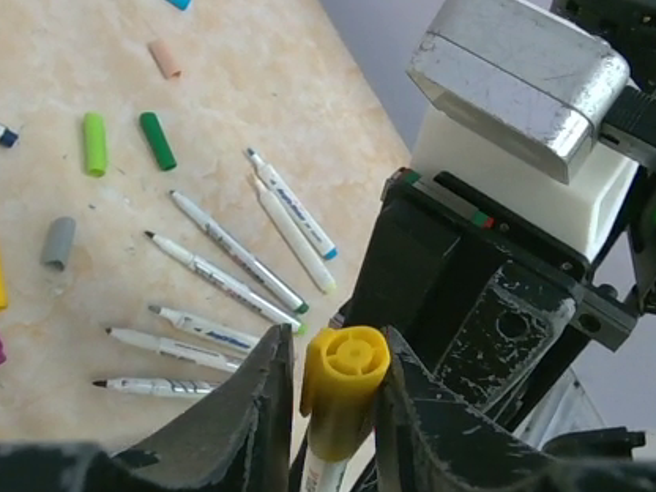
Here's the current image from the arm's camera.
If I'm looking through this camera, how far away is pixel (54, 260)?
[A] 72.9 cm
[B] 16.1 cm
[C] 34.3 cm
C
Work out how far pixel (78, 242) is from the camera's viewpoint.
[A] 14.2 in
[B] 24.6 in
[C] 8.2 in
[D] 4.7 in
A
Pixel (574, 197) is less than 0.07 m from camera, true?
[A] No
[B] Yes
A
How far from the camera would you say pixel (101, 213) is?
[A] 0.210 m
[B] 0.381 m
B
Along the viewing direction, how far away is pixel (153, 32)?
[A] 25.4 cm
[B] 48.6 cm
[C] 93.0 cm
B
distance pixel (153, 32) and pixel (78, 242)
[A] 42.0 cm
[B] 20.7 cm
B
